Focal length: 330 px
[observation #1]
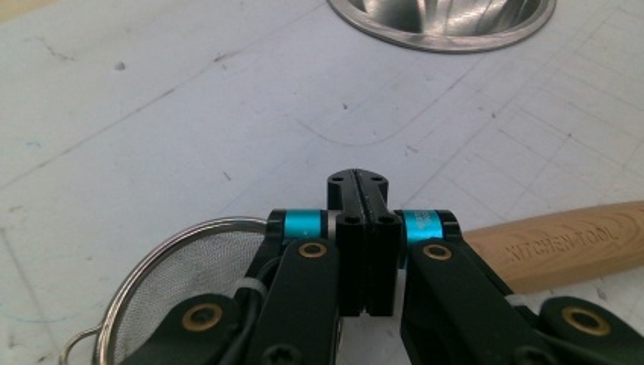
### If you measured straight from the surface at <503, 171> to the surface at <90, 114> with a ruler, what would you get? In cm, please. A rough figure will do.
20 centimeters

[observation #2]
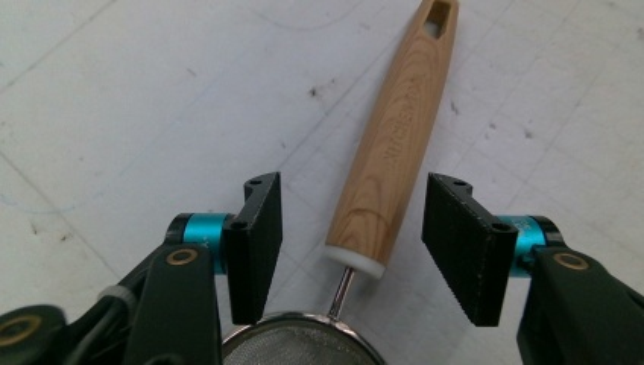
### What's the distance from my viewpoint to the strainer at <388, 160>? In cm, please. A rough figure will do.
11 centimeters

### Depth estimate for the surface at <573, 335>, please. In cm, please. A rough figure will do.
5 centimeters

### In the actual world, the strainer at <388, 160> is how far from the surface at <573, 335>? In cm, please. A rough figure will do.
7 centimeters

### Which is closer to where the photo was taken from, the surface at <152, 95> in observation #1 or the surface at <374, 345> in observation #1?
the surface at <374, 345> in observation #1

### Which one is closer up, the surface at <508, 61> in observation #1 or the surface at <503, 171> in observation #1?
the surface at <503, 171> in observation #1

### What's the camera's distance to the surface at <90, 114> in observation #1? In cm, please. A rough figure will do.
16 centimeters

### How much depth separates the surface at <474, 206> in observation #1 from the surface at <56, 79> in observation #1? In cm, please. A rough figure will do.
4 centimeters

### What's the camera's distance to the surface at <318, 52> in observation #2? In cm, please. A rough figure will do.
15 centimeters

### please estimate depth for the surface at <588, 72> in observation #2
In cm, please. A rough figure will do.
14 centimeters

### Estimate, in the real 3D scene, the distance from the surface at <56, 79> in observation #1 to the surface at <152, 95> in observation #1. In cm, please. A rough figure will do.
6 centimeters

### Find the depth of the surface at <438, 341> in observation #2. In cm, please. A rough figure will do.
11 centimeters

